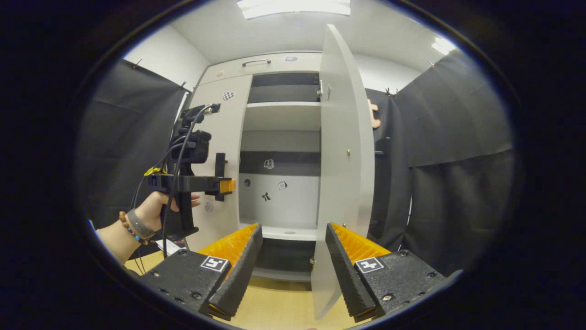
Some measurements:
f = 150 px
The segment joining the shoe cabinet at (281,151) and the pale shelf at (281,104) has a length of 30.1 centimeters.
Measured from the camera, the shoe cabinet at (281,151) is 65.6 centimeters away.
The distance from the camera to pixel (253,87) exceeds that to the pale shelf at (281,104) by 10.2 centimeters.
The nearer to the camera, of pixel (382,112) and pixel (216,249), is pixel (216,249).
Checking pixel (299,142) against pixel (216,151), the one with less depth is pixel (216,151).
Measured point to point, pixel (382,112) and pixel (334,239) are 116.3 centimeters apart.
Depth-wise, of pixel (261,132) and pixel (334,239), the nearer is pixel (334,239).
